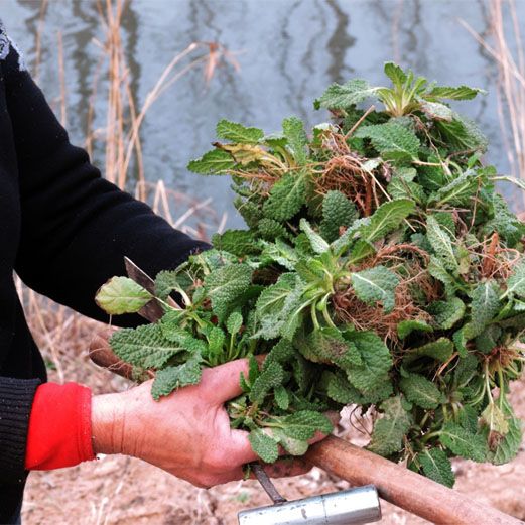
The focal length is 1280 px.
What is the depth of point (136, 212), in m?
1.349
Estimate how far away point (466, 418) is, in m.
1.087
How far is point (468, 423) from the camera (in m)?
1.087
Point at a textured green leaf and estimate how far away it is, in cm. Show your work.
Position in the image: (144, 346)
Endpoints: (110, 341), (181, 351)
Span in pixels = √((181 − 110)² + (351 − 341)²) = 72 px
Real span ≈ 6.2 cm
Depth = focal length × real span ÷ span in pixels = 1280 × 6.2 ÷ 72 = 110.2 cm
